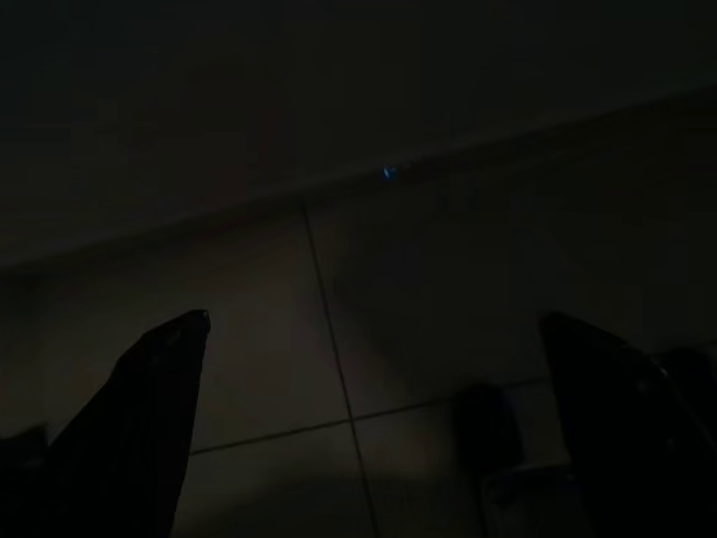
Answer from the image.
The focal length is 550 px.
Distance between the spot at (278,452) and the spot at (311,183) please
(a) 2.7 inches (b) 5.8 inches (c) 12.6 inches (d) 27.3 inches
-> c
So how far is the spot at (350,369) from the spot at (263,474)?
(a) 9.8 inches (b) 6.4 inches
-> b
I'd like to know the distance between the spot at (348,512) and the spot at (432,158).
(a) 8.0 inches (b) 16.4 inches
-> b
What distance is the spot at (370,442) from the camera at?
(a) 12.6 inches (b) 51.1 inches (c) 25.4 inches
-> c
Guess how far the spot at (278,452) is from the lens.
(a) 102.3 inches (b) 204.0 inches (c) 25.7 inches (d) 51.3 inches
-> c
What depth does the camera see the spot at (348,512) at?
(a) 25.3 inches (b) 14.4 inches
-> a
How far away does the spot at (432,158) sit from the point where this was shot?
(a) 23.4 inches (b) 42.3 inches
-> a
